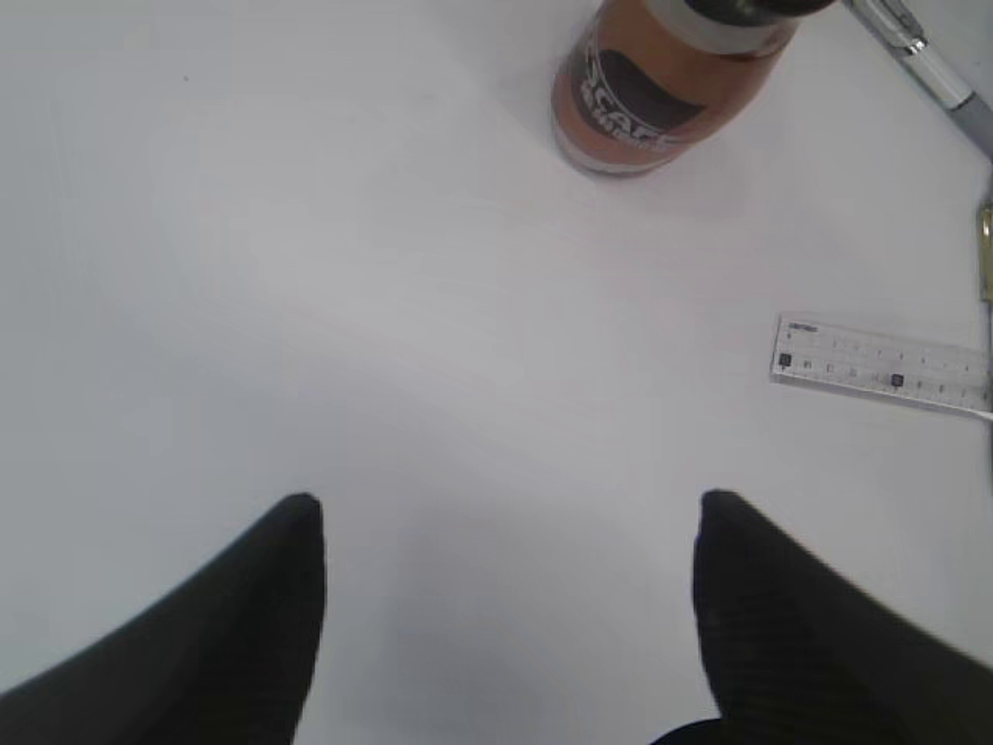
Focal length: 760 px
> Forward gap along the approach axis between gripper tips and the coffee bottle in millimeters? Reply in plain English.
Along where the gripper points, the separation between its tips and the coffee bottle is 137 millimetres.
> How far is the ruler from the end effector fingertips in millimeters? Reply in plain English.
From the fingertips, the distance to the ruler comes to 268 millimetres.
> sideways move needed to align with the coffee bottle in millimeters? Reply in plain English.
With respect to the gripper tips, the lateral displacement of the coffee bottle is 45 millimetres to the right.
